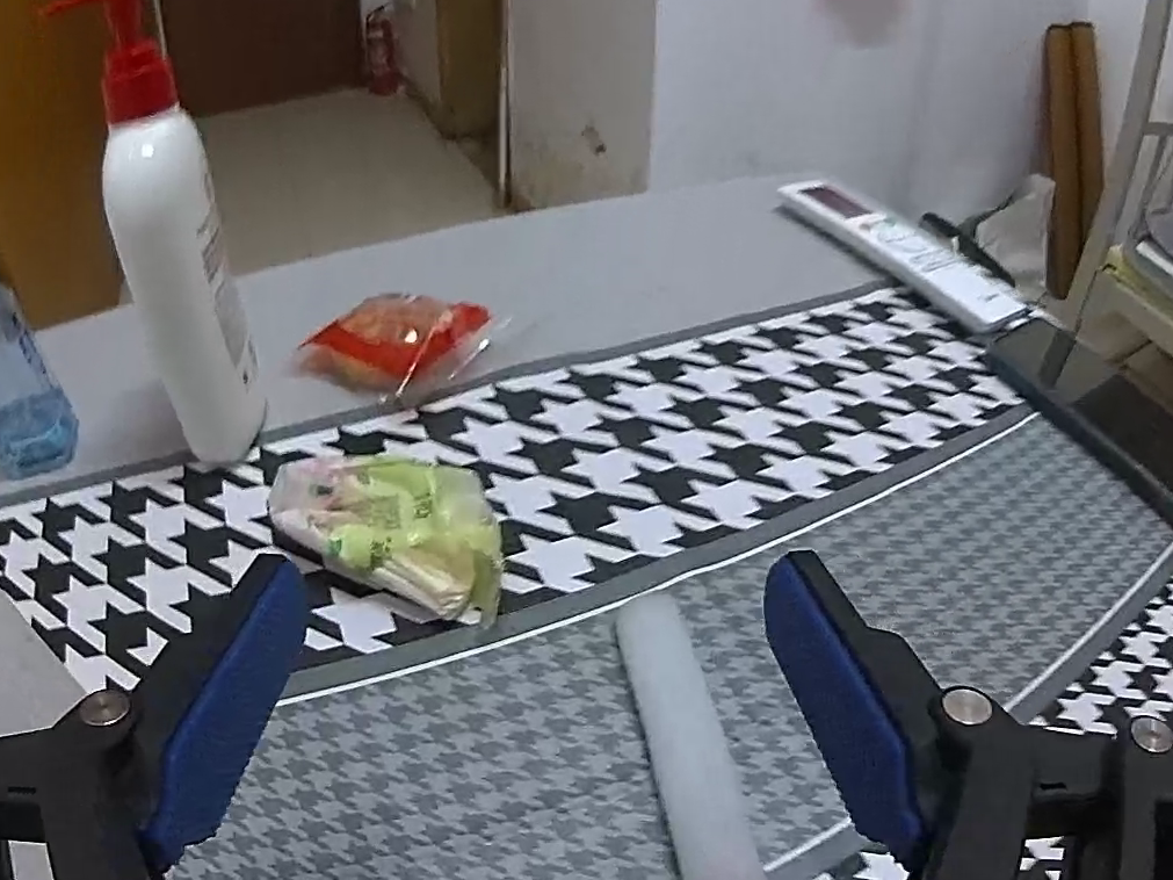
Sweeping a ruler's edge bottom-to-top across the picture, which object does it meet first, the pale foam roll at (688, 755) or the remote at (907, 252)? the pale foam roll
Suppose a gust pushed the red snack packet at (393, 343) rightward in the camera's view. Would that bring it nearer to the white pump bottle at (174, 268) side to side? no
If a curtain were drawn across the photo starting from the left edge, would the crumpled green-and-white packet at (393, 531) be hidden before the centre is? yes
A pointer held at the remote at (907, 252) should indicate the red snack packet at (393, 343). Which way in the image does it aim horizontally, right or left? left
Trimming the picture strip by strip from its top, does the crumpled green-and-white packet at (393, 531) survive longer than the white pump bottle at (174, 268)? yes
If this photo were rotated 180 degrees, would the crumpled green-and-white packet at (393, 531) end up to the left or right of the white pump bottle at (174, 268)? left
